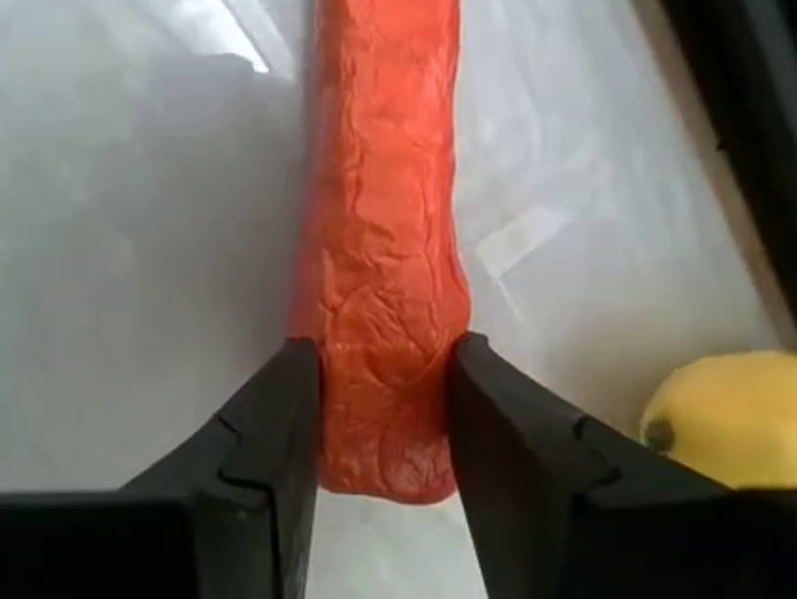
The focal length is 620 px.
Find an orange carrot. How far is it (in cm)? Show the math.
Location: (381, 222)
Opposite edges: (311, 201), (451, 212)
Apparent span = sqrt((451 - 311)^2 + (212 - 201)^2) = 140 px
Actual span ≈ 2.3 cm
Depth = focal length * actual span / apparent span = 620 * 2.3 / 140 = 10.2 cm
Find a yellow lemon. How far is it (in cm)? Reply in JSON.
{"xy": [792, 417], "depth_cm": 11.0}
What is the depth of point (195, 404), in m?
0.126
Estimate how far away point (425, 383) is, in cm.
9.7
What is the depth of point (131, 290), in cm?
12.0
